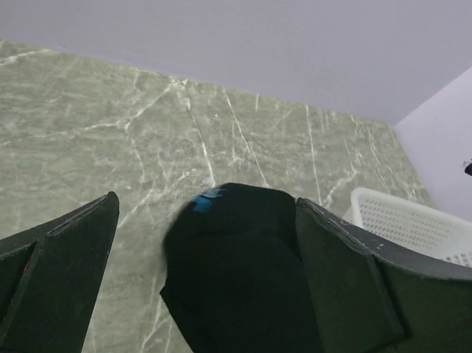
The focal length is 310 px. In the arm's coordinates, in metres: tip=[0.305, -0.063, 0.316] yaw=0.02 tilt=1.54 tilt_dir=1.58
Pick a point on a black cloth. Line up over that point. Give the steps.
Black cloth: pixel (236, 295)
Where the gripper would land: (112, 320)
Offset right in the picture ≈ 0.127 m
Offset up in the picture ≈ 0.025 m
Picture right, in the arm's axes = (cos(yaw), sin(yaw)) = (cos(0.02), sin(0.02)) = (1.000, 0.020)
Picture up, in the arm's axes = (-sin(yaw), cos(yaw)) = (-0.020, 1.000)
Move = offset right × picture right + offset up × picture up = 0.127 × (1.000, 0.020) + 0.025 × (-0.020, 1.000) = (0.127, 0.028) m
Goal = tip + move = (0.305, -0.063) + (0.127, 0.028) = (0.432, -0.035) m
Length of the move = √(0.127² + 0.028²) = 0.130 m
Lined up already (within 0.02 m)? 0.130 ≥ 0.02, so no
